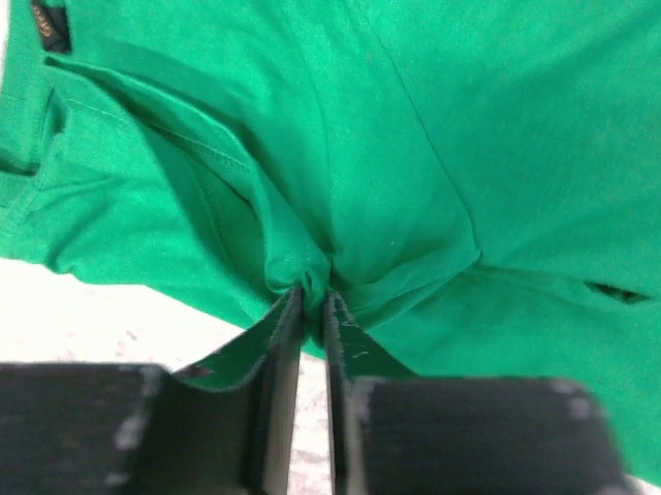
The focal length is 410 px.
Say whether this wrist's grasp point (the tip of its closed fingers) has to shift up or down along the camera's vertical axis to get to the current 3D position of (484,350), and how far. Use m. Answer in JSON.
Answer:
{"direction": "down", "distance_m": 0.028}

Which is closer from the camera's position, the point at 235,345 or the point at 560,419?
the point at 560,419

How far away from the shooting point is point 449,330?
186 mm

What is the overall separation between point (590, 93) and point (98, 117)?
0.20m

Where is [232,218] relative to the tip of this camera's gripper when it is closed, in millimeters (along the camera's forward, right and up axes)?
(32, -37, 32)

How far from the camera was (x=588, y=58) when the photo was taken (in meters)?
0.14

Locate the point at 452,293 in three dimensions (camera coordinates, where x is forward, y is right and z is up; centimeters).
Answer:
(18.2, 5.6, -2.0)

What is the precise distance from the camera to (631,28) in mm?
137

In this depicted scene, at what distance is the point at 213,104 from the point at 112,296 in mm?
119

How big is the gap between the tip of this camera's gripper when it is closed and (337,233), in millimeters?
38

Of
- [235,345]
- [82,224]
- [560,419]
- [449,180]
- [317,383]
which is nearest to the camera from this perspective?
[560,419]

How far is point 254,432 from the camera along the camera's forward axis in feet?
0.21

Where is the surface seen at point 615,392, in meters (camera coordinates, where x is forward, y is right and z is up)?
(0.183, 0.131, -0.065)

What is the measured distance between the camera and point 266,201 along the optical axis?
0.17m

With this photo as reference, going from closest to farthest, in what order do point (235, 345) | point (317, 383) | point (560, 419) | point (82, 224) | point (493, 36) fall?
point (560, 419), point (235, 345), point (493, 36), point (82, 224), point (317, 383)

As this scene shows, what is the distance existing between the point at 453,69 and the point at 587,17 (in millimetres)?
45

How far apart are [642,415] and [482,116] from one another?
158mm

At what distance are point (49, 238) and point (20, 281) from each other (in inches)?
2.13

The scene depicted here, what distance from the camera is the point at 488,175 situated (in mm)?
161

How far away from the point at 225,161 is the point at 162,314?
0.308 ft

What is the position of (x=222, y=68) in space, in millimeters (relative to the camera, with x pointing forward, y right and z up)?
(162, -43, 74)

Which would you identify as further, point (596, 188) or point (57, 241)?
point (57, 241)

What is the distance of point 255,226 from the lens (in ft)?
0.59

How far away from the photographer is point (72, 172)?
0.18m

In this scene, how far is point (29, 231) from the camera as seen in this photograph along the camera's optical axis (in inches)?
7.40

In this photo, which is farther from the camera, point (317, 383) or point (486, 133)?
point (317, 383)

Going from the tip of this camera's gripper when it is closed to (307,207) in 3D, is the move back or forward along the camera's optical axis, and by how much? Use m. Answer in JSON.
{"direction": "forward", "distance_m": 0.027}
